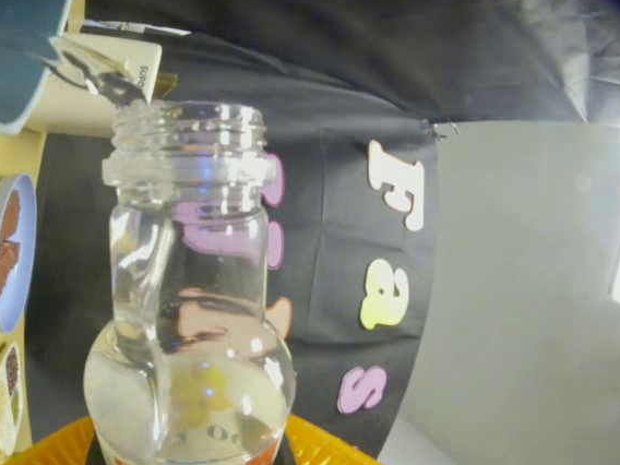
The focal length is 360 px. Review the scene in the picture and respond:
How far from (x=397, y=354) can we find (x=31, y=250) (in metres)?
1.32

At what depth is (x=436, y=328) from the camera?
1.60 metres

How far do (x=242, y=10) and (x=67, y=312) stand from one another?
0.93 m

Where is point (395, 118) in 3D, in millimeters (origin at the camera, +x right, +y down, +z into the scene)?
(377, -526, 1376)

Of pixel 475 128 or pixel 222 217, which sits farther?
pixel 475 128

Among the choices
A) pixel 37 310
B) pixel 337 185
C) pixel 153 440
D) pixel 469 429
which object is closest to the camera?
pixel 153 440

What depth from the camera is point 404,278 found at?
4.472ft

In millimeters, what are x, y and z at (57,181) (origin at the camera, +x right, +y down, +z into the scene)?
(-547, -149, 646)

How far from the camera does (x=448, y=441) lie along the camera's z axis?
1.41 m

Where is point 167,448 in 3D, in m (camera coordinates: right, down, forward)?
(-0.032, 0.063, 0.070)

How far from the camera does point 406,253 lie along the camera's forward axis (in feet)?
4.52

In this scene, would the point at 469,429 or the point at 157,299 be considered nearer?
the point at 157,299

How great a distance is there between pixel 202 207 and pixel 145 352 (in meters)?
0.04

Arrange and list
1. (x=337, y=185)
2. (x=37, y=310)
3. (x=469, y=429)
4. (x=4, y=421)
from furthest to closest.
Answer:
(x=469, y=429) > (x=337, y=185) > (x=37, y=310) > (x=4, y=421)

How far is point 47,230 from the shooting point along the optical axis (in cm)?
62.5

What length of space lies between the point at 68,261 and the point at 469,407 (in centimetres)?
176.4

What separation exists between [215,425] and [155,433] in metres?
0.02

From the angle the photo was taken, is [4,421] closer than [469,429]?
Yes

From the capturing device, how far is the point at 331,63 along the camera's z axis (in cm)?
101.7

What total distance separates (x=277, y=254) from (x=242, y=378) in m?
0.90

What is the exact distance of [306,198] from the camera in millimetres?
1063

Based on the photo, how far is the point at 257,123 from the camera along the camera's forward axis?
8.3cm

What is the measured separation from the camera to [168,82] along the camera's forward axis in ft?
1.42
